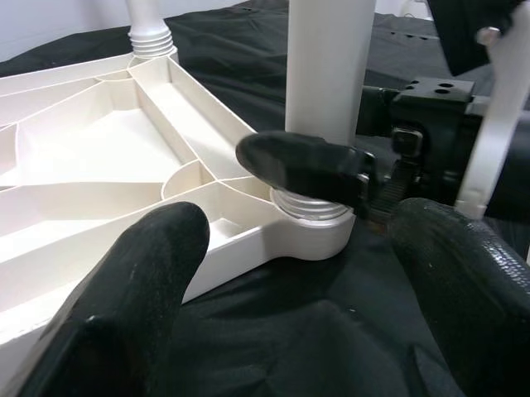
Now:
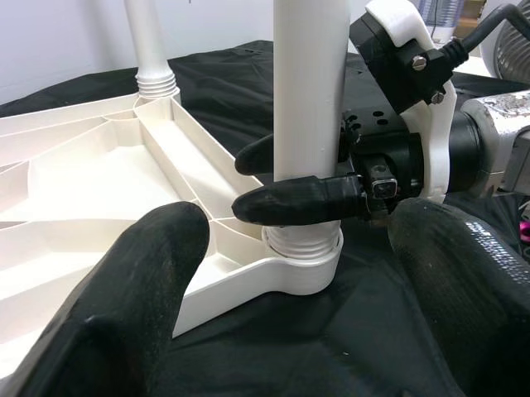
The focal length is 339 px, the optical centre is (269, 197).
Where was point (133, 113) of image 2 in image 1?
[128, 74]
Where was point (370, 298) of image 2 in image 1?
[385, 262]
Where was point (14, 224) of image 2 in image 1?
[2, 189]
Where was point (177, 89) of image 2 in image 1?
[174, 48]
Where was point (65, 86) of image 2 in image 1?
[52, 46]
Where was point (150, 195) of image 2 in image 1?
[148, 159]
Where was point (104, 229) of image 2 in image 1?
[100, 193]
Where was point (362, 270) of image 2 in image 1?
[375, 234]
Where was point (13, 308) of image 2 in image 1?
[5, 277]
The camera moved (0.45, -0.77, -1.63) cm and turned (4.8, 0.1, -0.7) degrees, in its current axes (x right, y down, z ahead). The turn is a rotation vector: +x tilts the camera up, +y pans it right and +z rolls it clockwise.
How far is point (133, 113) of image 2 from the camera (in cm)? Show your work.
Same point in image 1: (128, 74)
Lens distortion: small
Corrected for the turn = (128, 74) rotated by (-4.8, -0.1, 0.7) degrees = (132, 104)
Disparity in y = 104 - 113 = -9 px, too small to triangulate
Estimated depth ≈ 37.0 cm
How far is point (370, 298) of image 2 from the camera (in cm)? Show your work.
Same point in image 1: (385, 262)
Lens distortion: small
Corrected for the turn = (385, 262) rotated by (-4.8, -0.1, 0.7) degrees = (386, 293)
Disparity in x = 386 - 370 = 16 px
Pixels from centre = 386 - 269 = 117 px
Depth = (focal length * move right - pixels from centre * move ahead) / disparity = (339 * 0.45 - 117 * (-1.63)) / 16 = (152.55 - (-190.71)) / 16 = 343.26 / 16 = 21.5 cm
